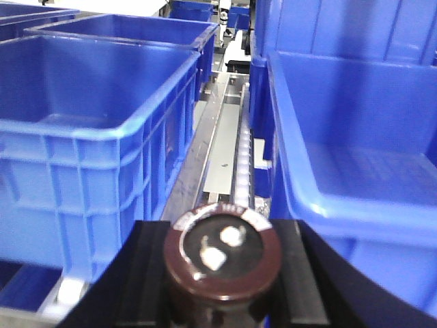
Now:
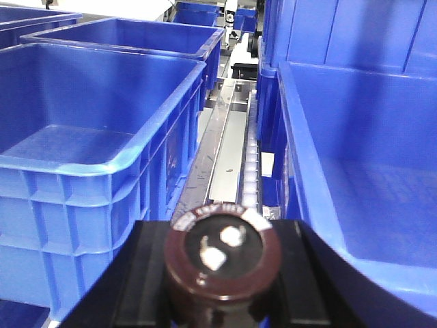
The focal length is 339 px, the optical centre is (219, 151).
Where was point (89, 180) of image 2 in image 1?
[100, 144]
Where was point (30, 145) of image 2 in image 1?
hidden
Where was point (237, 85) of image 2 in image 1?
[231, 79]
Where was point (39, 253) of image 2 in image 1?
[54, 215]
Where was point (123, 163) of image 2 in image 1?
[129, 129]
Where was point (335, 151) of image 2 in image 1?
[322, 136]
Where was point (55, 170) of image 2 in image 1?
[71, 134]
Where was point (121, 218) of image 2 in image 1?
[127, 183]
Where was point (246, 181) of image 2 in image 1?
[239, 164]
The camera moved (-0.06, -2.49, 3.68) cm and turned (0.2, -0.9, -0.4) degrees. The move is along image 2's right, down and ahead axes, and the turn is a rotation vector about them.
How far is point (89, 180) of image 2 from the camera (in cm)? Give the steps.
Match in image 1: (100, 144)
Lens distortion: small
Corrected for the turn = (100, 144) rotated by (-0.2, 0.9, 0.4) degrees = (106, 144)
Disparity in y = 144 − 180 = -36 px
Pixels from centre = 144 − 151 = -7 px
Depth = (focal length × move down − pixels from centre × move ahead) / disparity = (339 × (-2.49) − (-7) × 3.68) / (-36) = (-844.11 − (-25.76)) / (-36) = -818.35 / (-36) = 22.7 cm
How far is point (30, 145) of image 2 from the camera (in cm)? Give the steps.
Match in image 1: hidden, so can't triangulate
Depth ≈ 59.6 cm
